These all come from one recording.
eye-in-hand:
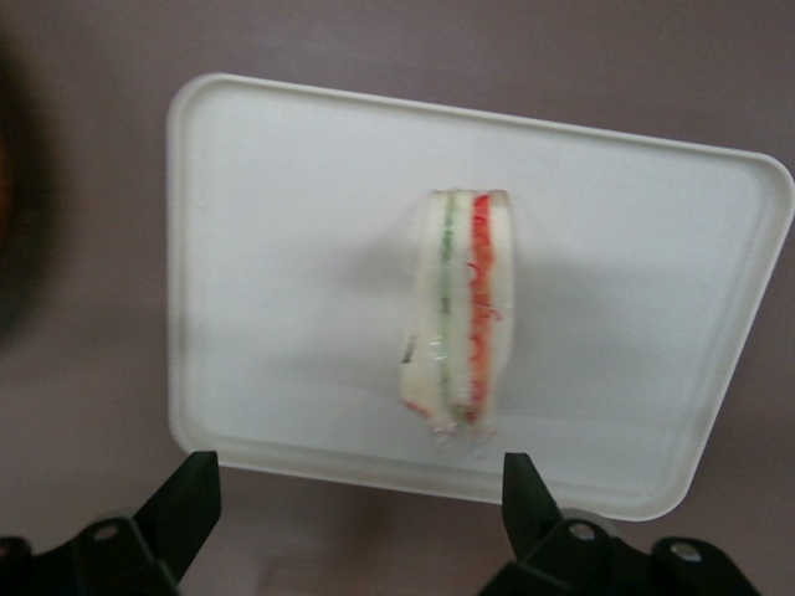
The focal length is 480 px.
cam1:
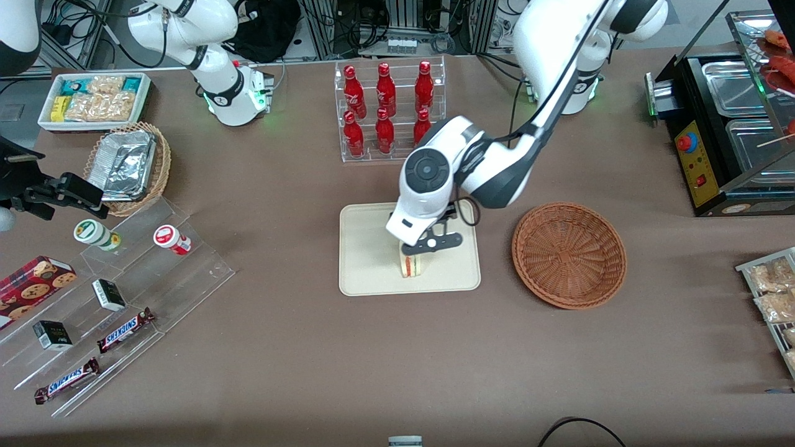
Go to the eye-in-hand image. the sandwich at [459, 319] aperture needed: 55 millimeters
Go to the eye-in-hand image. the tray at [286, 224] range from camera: 311 millimeters
